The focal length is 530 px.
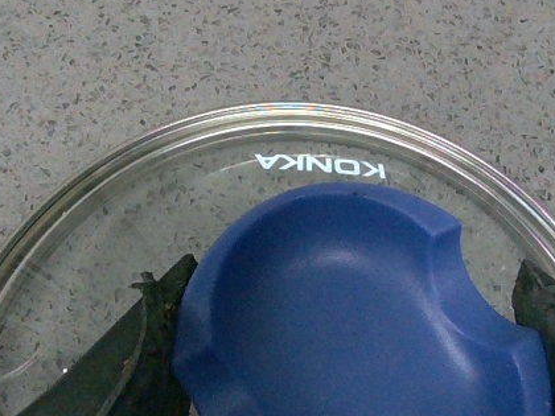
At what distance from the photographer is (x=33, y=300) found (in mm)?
143

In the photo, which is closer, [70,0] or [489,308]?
[489,308]

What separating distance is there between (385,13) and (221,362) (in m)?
0.153

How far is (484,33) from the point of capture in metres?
0.187

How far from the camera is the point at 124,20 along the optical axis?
18.7 cm

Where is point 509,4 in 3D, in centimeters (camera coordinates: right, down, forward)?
(8.9, -7.8, 19.4)

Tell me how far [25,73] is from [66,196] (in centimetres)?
5.4

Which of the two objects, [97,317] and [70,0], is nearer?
[97,317]

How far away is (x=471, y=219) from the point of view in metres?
0.154

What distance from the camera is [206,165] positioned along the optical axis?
161 millimetres

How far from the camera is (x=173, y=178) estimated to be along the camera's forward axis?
6.24 inches

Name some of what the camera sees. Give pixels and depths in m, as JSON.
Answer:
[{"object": "blue knob", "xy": [358, 358], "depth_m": 0.091}]

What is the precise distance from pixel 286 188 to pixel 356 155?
0.98 inches

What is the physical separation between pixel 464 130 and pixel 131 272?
4.39 inches

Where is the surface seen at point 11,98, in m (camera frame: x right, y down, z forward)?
(-0.086, -0.036, 0.172)

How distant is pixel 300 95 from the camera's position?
173 mm

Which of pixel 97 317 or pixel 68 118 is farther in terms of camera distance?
pixel 68 118

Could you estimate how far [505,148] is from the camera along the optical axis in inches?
6.52
